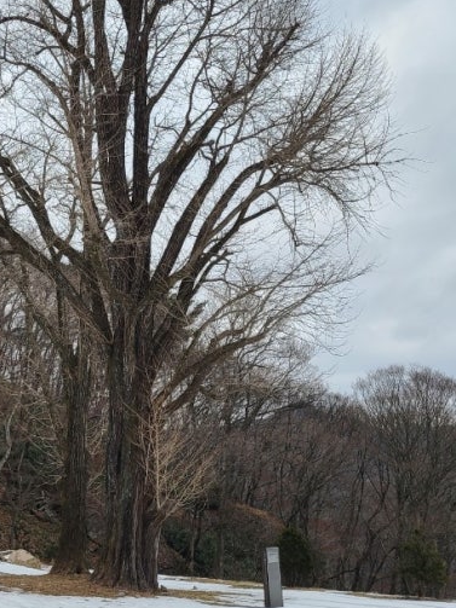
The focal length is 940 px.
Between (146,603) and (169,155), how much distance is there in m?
5.95

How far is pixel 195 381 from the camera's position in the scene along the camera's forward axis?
13.4 m

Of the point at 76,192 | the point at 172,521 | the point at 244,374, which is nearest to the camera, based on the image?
the point at 76,192

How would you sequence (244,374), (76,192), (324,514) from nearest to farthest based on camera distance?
(76,192) → (244,374) → (324,514)

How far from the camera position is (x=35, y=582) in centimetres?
1228

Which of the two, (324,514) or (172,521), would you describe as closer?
(172,521)

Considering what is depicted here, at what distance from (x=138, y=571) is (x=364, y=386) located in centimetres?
3562

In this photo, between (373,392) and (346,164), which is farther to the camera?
(373,392)

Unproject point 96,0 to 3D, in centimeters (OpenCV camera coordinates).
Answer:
(-193, -448, 1342)

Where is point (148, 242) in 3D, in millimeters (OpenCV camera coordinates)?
(-1108, -856, 13003)

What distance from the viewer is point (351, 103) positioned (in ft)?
42.3

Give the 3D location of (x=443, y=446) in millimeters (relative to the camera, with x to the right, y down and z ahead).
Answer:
(9402, 6188, 43066)

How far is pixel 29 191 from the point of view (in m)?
12.3

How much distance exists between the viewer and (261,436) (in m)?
39.6

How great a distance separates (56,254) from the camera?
41.7ft

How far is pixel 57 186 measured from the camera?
12.0 meters

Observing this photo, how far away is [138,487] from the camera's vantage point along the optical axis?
13007 millimetres

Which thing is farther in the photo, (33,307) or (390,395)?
(390,395)

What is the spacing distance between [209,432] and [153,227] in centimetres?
1269

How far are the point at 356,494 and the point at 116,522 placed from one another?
105ft

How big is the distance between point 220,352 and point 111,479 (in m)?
2.29

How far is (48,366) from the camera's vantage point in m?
17.4

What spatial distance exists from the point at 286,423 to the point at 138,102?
29.6 metres
